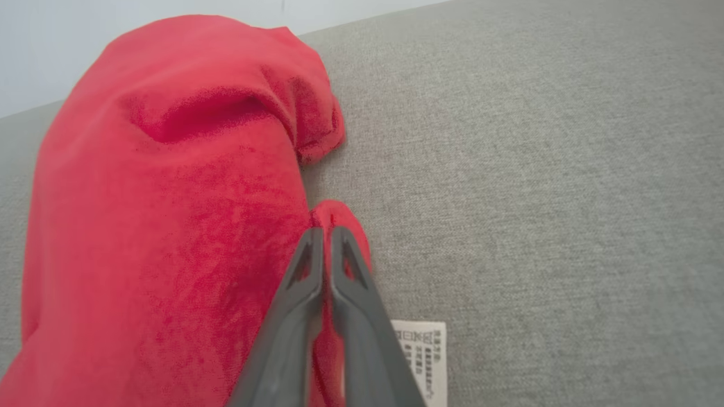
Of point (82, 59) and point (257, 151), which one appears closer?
point (257, 151)

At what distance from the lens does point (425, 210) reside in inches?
5.73

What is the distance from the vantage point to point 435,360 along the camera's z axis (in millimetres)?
107

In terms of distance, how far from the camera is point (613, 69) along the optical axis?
19.2 cm

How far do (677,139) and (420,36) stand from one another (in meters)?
0.181

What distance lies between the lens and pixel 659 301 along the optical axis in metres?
0.107

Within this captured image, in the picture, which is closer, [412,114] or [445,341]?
[445,341]

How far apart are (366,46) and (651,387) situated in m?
0.266

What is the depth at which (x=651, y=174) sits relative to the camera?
13.8cm

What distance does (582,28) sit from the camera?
232mm

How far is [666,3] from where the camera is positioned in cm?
24.5

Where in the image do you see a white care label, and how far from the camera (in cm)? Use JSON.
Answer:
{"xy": [424, 362], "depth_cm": 10.6}

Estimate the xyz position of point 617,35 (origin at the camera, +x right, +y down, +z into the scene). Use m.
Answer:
(0.157, -0.103, 0.218)

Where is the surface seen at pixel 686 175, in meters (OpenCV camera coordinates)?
(0.127, -0.011, 0.136)

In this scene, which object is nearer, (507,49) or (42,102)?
(507,49)

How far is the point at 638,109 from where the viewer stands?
0.542 feet

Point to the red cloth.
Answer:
(172,230)

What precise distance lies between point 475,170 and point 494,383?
3.51 inches

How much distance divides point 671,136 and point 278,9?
0.501 meters
